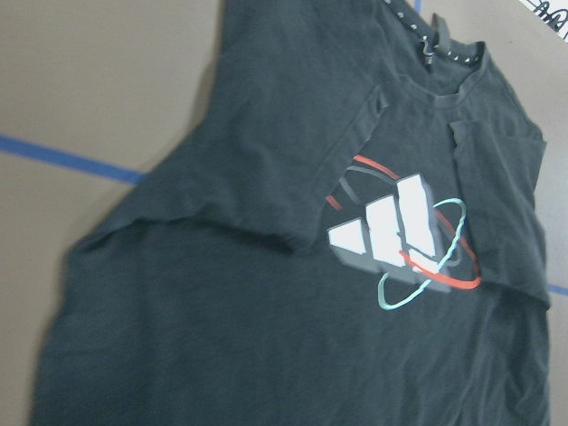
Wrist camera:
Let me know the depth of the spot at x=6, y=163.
The depth is 244 mm.

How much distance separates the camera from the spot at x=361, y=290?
The spot at x=361, y=290 sits about 373 mm away.

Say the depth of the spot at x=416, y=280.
That's 414 mm.

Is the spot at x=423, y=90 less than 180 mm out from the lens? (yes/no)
No.

